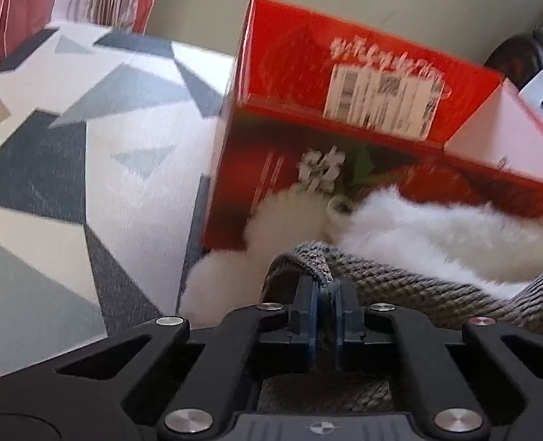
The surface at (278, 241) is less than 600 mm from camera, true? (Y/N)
Y
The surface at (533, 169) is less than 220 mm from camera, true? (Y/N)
N
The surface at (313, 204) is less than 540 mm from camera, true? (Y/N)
Y
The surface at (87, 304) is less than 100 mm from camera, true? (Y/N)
N
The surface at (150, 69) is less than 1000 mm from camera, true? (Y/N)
Y
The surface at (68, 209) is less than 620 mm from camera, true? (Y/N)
Y
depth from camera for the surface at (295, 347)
about 102 mm
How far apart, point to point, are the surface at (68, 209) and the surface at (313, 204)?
about 190 mm
